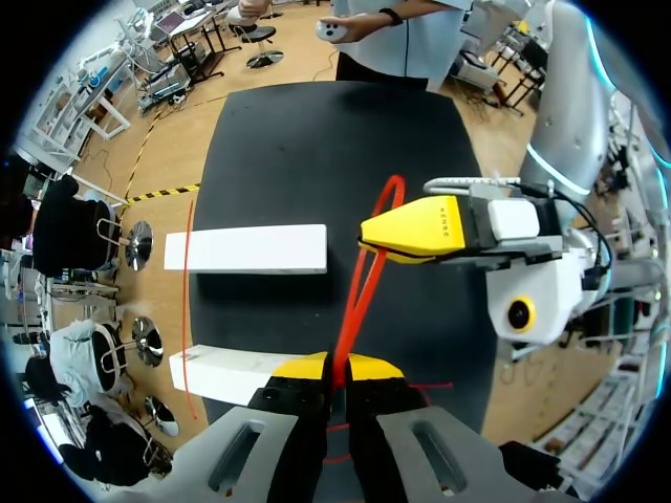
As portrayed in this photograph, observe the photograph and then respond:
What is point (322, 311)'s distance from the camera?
40.2 cm

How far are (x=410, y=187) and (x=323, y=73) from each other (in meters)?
1.761

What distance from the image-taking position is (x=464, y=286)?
42.3 cm

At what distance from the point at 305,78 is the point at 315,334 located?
1.963m

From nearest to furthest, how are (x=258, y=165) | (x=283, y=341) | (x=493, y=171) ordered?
(x=283, y=341) → (x=258, y=165) → (x=493, y=171)

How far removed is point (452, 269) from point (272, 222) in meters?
0.381

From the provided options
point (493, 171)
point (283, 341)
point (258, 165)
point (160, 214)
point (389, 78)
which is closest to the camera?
point (283, 341)

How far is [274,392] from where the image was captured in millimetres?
65

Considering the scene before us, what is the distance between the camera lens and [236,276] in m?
0.402

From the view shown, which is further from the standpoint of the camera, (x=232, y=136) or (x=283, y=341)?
(x=232, y=136)

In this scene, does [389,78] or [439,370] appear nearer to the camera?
[439,370]

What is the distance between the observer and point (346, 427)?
1.213ft

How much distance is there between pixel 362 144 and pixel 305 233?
0.285 m

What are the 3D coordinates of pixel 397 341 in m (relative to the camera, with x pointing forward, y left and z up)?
(0.401, -0.111, -0.159)

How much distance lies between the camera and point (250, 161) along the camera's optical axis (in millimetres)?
435

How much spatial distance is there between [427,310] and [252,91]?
73.0 centimetres

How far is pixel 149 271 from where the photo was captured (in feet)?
3.762

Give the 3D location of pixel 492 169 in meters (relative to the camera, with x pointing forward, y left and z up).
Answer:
(1.391, -1.232, 0.731)

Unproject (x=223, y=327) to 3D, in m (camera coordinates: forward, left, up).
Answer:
(0.386, 0.233, -0.137)

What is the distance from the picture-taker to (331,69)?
143.0 cm

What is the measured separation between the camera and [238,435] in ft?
0.134

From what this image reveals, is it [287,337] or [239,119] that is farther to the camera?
[239,119]

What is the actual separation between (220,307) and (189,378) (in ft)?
0.533
